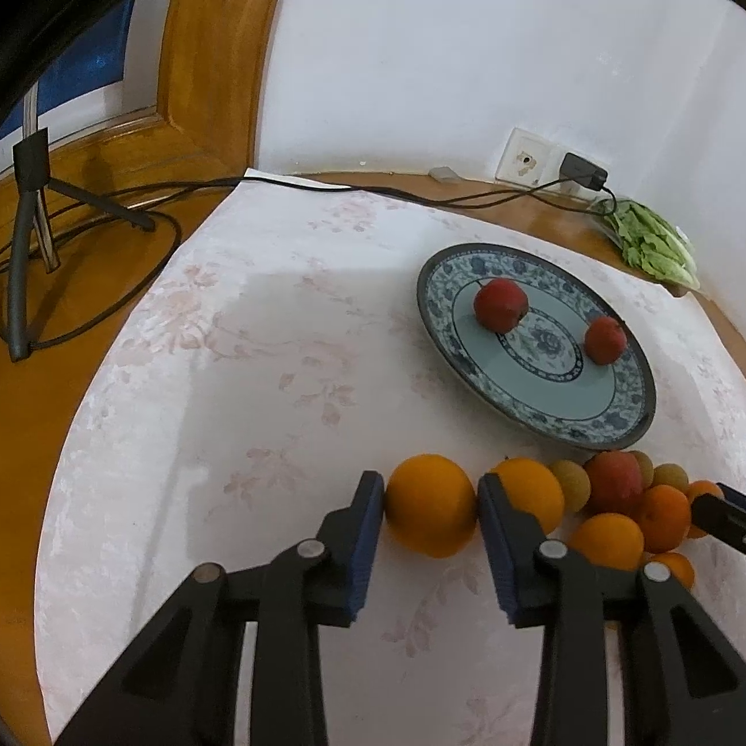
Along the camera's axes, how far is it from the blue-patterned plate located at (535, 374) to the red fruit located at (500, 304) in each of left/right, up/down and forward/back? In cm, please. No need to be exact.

left by 2 / up by 4 / back by 1

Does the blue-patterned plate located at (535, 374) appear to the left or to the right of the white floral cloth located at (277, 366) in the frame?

right

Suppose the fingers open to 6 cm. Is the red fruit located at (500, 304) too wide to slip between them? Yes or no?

no

